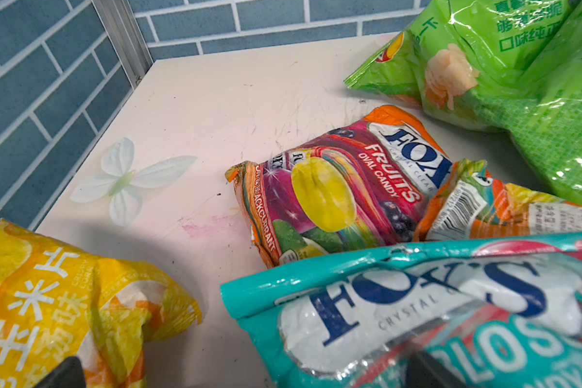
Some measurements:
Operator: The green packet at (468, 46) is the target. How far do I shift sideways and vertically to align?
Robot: 0.145 m to the right and 0.061 m up, then it's aligned.
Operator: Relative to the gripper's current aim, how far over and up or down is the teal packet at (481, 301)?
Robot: Correction is 0.064 m to the right and 0.019 m up.
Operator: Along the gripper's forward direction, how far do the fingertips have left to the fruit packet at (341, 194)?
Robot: Looks like 0.094 m.
